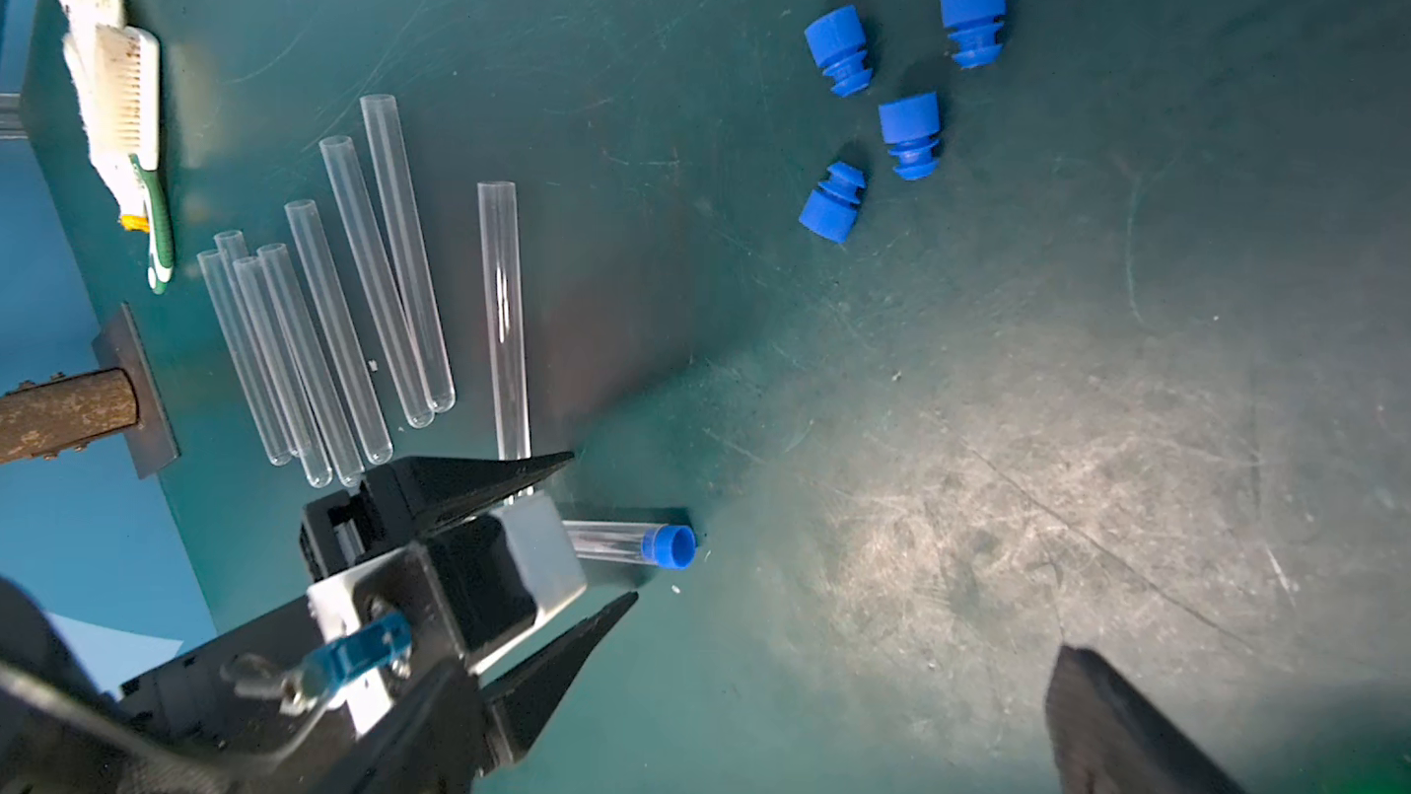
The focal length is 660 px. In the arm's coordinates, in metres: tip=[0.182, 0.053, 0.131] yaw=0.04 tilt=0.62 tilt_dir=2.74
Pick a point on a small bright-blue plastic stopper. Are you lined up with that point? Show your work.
Small bright-blue plastic stopper: pixel (910, 117)
Spot straight below the gripper: (982, 424)
Gap right in the image ≈ -0.022 m
Gap up in the image ≈ 0.083 m
Image right, in the arm's axes = (cos(yaw), sin(yaw)) = (cos(0.04), sin(0.04)) = (0.999, 0.040)
Image up, in the arm's axes = (-sin(yaw), cos(yaw)) = (-0.040, 0.999)
Move = gap right × image right + gap up × image up = -0.022 × (0.999, 0.040) + 0.083 × (-0.040, 0.999) = (-0.025, 0.082) m
New position = tip + move = (0.182, 0.053) + (-0.025, 0.082) = (0.157, 0.135) m
Length of the move = √((-0.025)² + 0.082²) = 0.086 m
Lined up (within 0.02 m)? 0.086 ≥ 0.02, so no
